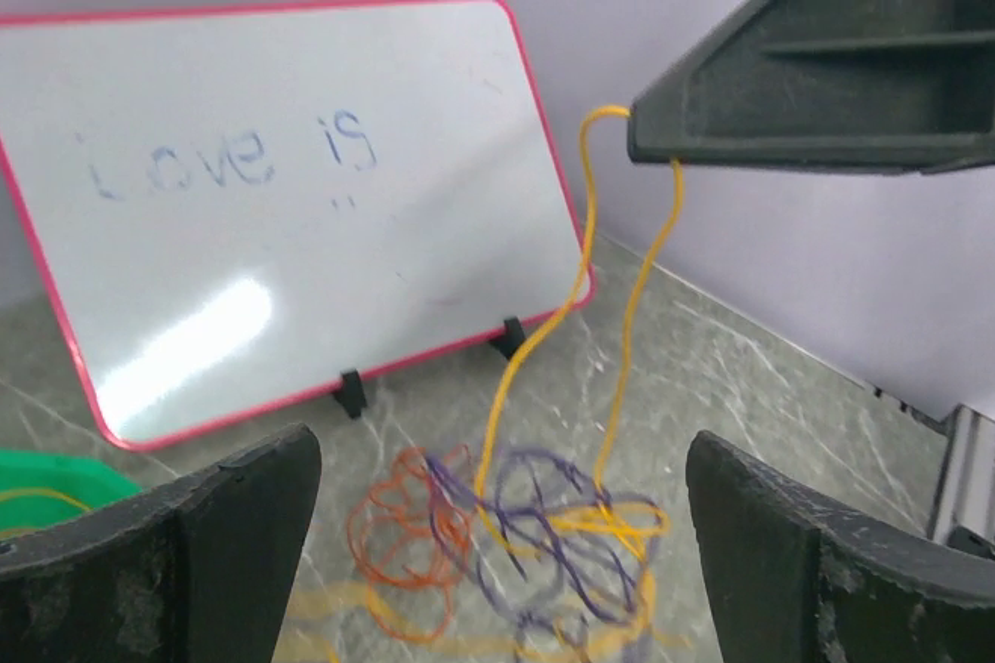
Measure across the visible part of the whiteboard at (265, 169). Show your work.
Real span ≈ 41.8 cm
Opposite edges: (33, 246), (532, 83)
Span in the image = √((532 − 33)² + (246 − 83)²) = 525 px
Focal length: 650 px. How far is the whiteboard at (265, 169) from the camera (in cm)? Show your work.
Depth = focal length × real span ÷ span in the image = 650 × 41.8 ÷ 525 = 51.8 cm
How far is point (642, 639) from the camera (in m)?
0.442
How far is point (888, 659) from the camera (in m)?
0.067
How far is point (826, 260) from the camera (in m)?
0.707
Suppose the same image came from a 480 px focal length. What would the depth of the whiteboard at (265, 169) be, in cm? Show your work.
Depth = focal length × real span ÷ span in the image = 480 × 41.8 ÷ 525 = 38.2 cm
